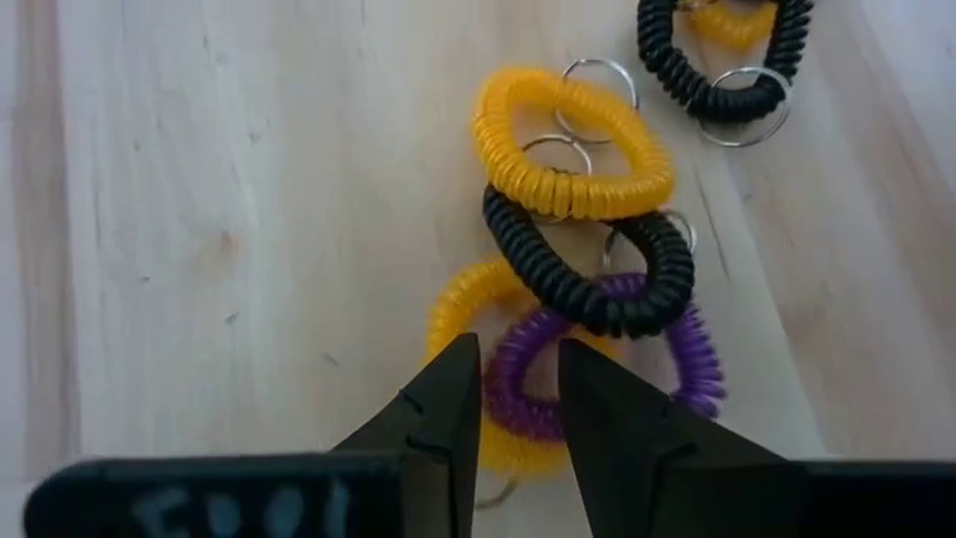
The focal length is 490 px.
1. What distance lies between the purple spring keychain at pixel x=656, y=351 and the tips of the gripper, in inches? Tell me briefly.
The distance from the fingertips to the purple spring keychain at pixel x=656, y=351 is 1.6 inches.
